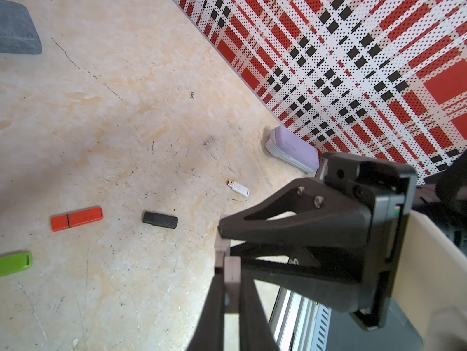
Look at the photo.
how far r the fingers from the small white stick located at (x=238, y=188)
(in inches)
Answer: 13.2 inches.
How far forward along the gripper's pointing direction does the orange stick located at (x=76, y=218) sit relative to the gripper's fingertips, in inches?
Answer: 5.8 inches.
In which direction and by how much should the end effector translate sideways to align with the orange stick located at (x=76, y=218), in inches?
Answer: 8.2 inches left.
How far should the end effector advance along its axis to be level with the black stick located at (x=160, y=218), in inches?
Answer: 7.6 inches.
